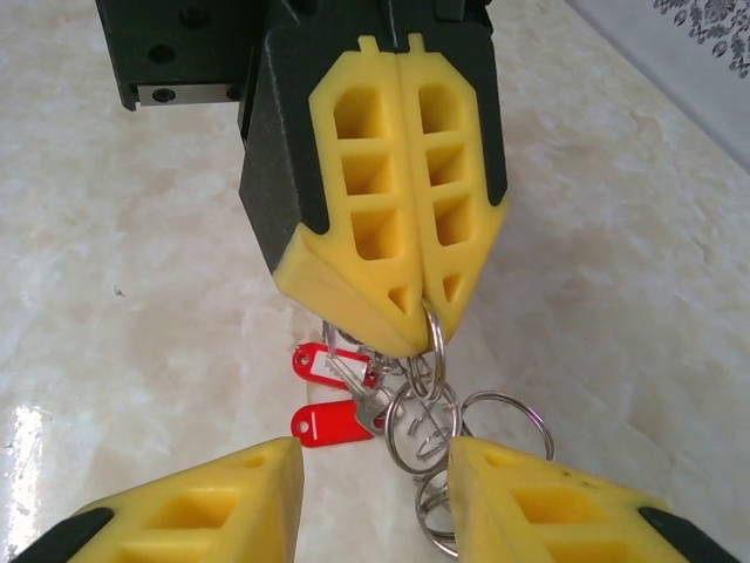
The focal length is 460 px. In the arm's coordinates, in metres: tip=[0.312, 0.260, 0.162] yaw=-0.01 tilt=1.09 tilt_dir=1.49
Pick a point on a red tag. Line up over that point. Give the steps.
Red tag: at (324, 422)
Going straight down, the gripper lands at: (335, 551)
Error right in the image ~ -0.009 m
Error up in the image ~ 0.058 m
Image right, in the arm's axes = (cos(yaw), sin(yaw)) = (cos(-0.01), sin(-0.01)) = (1.000, -0.010)
Image up, in the arm's axes = (-sin(yaw), cos(yaw)) = (0.010, 1.000)
Move = error right * image right + error up * image up = -0.009 * (1.000, -0.010) + 0.058 * (0.010, 1.000) = (-0.008, 0.058) m
Goal = tip + move = (0.312, 0.260) + (-0.008, 0.058) = (0.304, 0.318) m
Distance to move = sqrt((-0.008)**2 + 0.058**2) = 0.059 m
Lined up to begin with (within 0.02 m)? 0.059 >= 0.02, so no
